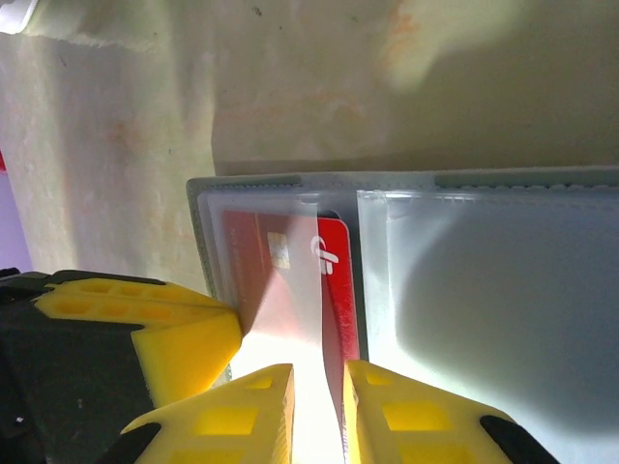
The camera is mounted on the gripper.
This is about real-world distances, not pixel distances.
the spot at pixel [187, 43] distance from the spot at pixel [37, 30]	19.5cm
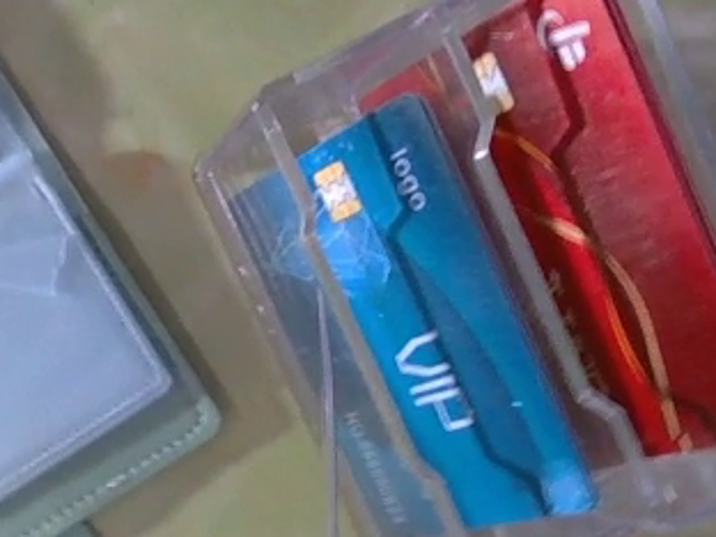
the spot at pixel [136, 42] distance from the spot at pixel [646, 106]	11.5cm
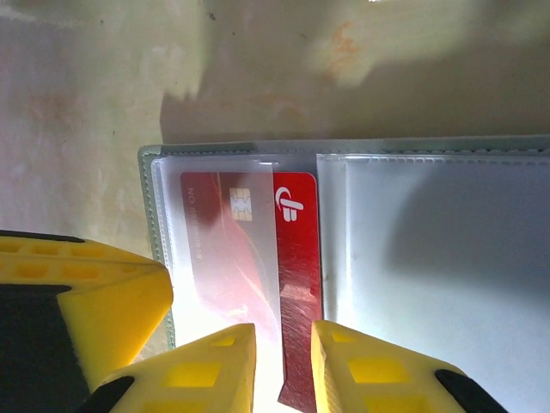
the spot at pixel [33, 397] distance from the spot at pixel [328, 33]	12.3cm
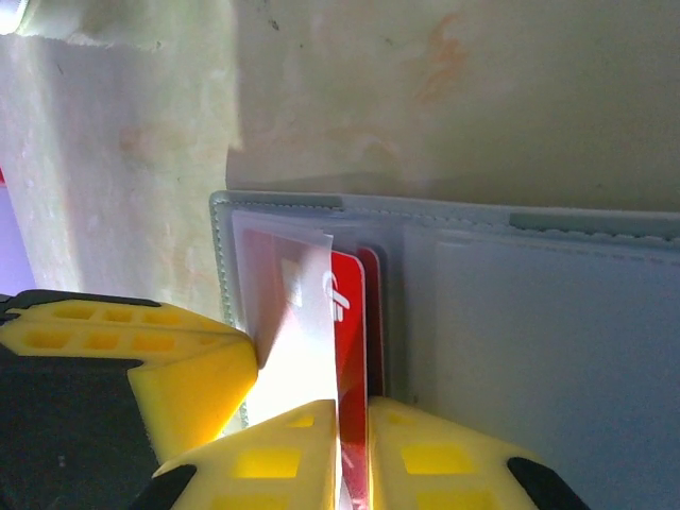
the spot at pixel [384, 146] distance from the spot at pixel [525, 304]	4.3cm
